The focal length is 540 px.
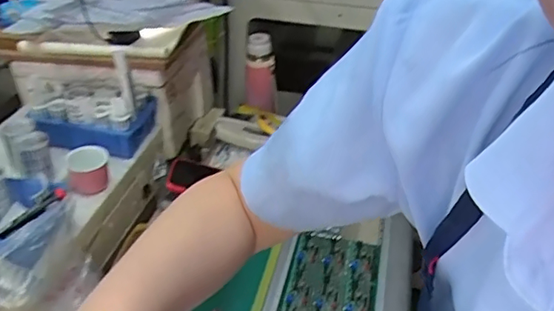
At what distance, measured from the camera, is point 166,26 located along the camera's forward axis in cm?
86.6

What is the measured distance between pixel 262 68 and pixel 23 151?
559 millimetres

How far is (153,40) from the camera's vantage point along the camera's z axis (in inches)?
33.38

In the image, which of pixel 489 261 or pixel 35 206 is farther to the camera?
pixel 35 206

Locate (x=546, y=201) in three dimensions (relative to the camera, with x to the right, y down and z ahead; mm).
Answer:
(90, 16, 181)

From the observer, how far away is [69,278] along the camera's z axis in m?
0.745

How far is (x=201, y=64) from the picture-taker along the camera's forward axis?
3.922ft

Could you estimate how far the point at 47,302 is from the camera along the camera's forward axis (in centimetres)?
70.2

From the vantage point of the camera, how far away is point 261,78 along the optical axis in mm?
1238

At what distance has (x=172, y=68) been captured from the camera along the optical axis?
3.371ft

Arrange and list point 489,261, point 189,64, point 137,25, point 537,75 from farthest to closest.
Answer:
point 189,64
point 137,25
point 489,261
point 537,75

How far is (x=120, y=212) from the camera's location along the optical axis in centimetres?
90.6

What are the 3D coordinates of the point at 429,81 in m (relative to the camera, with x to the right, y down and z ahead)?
(0.075, -0.036, 0.263)

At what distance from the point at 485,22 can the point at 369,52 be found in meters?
0.067

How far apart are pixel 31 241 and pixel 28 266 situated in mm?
41

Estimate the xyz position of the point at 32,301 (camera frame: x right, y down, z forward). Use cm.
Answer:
(-31.0, 18.6, 68.4)

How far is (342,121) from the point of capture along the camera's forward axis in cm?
31.4

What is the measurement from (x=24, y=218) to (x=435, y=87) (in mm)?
637

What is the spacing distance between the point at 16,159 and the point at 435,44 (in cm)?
76.9

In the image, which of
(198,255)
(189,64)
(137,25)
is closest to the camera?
(198,255)

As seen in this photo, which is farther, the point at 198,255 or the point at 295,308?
the point at 295,308

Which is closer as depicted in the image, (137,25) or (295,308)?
(295,308)

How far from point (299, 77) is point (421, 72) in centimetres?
154.9
